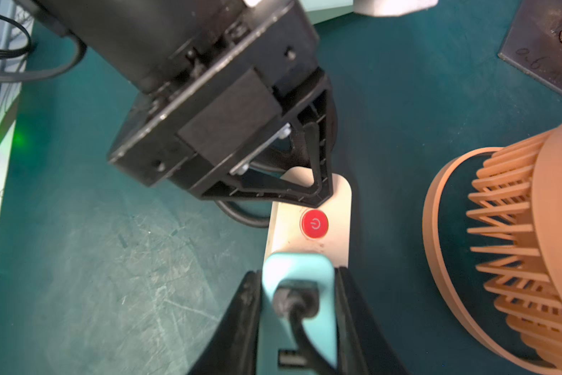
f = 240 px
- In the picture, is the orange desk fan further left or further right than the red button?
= right
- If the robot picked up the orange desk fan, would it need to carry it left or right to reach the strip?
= left
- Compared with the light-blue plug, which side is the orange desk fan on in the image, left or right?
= right
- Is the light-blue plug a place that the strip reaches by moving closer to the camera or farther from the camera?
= closer
